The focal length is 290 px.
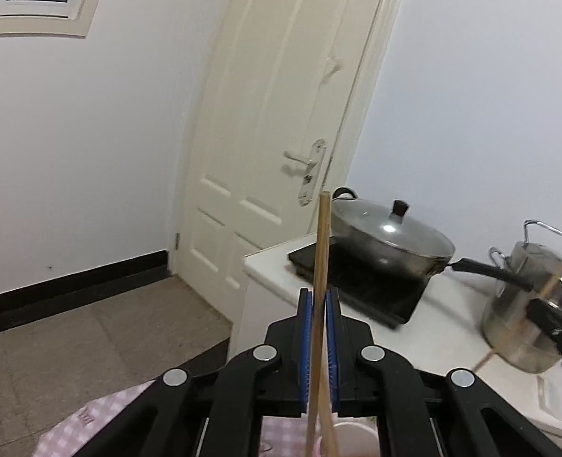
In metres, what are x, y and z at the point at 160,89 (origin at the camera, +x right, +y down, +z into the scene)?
(-0.641, -0.701, 1.280)

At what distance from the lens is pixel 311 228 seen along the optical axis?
109.3cm

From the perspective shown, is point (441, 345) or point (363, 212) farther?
point (363, 212)

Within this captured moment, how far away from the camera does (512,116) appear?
1.964 ft

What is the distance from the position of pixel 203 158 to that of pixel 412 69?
41.72 inches

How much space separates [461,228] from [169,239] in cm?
157.7

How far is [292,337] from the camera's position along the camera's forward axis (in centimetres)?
9.0

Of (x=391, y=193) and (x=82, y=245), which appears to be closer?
(x=391, y=193)

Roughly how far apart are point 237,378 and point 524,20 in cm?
110.0

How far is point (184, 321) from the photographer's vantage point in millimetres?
1429

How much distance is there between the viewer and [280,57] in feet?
3.464

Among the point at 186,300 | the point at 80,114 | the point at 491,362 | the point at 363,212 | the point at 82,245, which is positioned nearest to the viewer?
the point at 491,362

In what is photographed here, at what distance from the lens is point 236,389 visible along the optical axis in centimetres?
6.6

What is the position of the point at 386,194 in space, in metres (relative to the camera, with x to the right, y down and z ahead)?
(0.338, -0.110, 0.891)

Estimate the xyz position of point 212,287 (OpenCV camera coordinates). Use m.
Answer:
(-0.385, 0.324, 1.563)

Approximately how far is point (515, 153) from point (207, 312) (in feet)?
5.191

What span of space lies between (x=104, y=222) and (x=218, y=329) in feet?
2.727

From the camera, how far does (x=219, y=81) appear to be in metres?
1.286

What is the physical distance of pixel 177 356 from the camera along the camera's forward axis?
46.98 inches

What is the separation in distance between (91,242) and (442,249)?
158.1 centimetres

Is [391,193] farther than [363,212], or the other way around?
[391,193]

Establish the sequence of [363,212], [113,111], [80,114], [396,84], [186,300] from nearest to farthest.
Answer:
1. [363,212]
2. [396,84]
3. [80,114]
4. [113,111]
5. [186,300]

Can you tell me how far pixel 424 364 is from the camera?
42.4 cm
